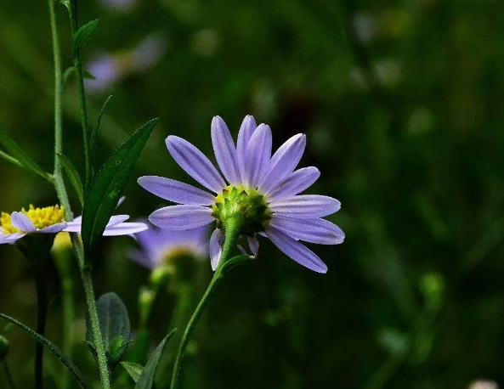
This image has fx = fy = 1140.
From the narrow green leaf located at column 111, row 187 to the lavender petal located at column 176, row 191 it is 12 mm.
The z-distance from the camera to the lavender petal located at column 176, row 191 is 165 mm.
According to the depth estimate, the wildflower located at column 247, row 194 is 169 mm from the camera.
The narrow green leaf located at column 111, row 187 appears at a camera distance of 156 mm.
